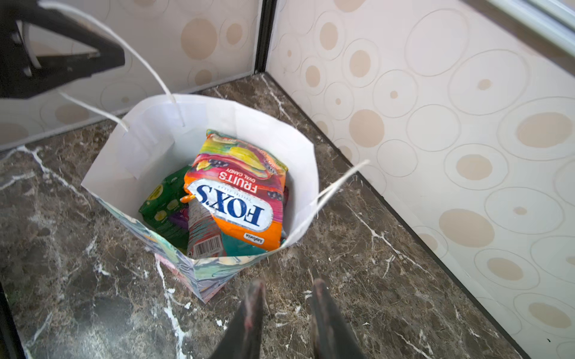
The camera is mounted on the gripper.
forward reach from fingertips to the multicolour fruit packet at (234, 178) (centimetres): 14.2
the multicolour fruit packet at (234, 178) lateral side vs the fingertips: left
